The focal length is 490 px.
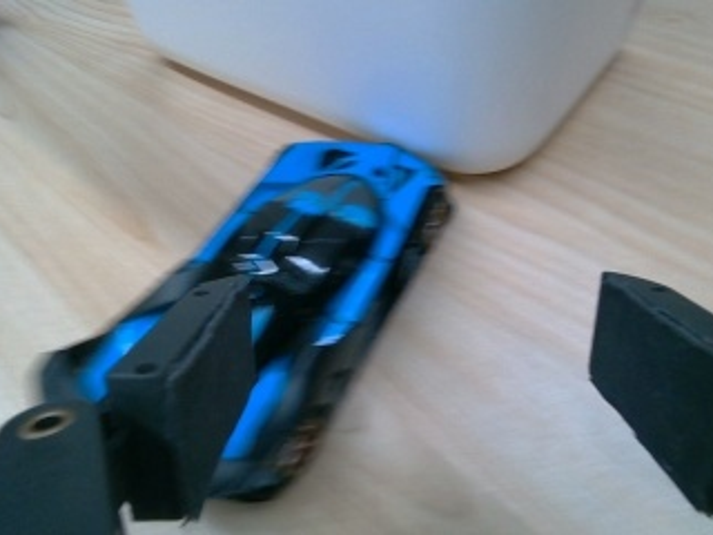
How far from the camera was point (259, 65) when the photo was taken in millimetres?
233

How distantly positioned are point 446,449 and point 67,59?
327mm

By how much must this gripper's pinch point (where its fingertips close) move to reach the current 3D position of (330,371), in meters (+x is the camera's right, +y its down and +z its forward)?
(-0.021, 0.022, 0.020)

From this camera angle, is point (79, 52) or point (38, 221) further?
point (79, 52)

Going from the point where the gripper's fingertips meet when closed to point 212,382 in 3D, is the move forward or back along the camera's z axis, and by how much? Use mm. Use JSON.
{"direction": "back", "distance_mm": 36}

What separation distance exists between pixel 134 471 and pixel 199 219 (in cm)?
15.3

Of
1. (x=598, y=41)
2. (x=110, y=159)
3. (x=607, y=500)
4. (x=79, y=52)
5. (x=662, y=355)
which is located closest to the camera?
(x=662, y=355)

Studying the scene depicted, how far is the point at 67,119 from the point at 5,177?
4.7 cm

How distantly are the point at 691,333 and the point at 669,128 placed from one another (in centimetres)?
18.7

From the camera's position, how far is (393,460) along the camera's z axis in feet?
0.451

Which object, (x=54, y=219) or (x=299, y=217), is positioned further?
(x=54, y=219)

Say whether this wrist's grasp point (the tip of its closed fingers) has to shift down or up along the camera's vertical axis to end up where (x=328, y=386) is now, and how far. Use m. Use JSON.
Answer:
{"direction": "down", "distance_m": 0.026}

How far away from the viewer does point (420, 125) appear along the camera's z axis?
0.197 meters

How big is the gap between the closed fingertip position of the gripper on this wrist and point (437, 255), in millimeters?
73

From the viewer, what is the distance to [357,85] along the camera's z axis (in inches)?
7.99

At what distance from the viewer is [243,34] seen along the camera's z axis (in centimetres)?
22.5

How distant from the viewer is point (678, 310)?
7.5cm

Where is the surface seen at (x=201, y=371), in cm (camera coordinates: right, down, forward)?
(-2.2, 1.5, 7.1)

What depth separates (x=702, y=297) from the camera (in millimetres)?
158

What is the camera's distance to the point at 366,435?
0.468ft

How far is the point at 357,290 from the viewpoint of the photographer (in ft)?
0.473

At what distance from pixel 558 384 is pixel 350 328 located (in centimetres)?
6.7

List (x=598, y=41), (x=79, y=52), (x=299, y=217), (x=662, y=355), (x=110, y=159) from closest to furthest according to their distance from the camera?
1. (x=662, y=355)
2. (x=299, y=217)
3. (x=598, y=41)
4. (x=110, y=159)
5. (x=79, y=52)

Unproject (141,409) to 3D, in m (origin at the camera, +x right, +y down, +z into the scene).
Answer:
(-0.027, 0.018, 0.063)

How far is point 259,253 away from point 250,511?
0.072 metres

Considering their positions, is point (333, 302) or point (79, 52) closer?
point (333, 302)

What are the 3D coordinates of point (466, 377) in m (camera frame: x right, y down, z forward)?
(0.035, 0.035, 0.150)
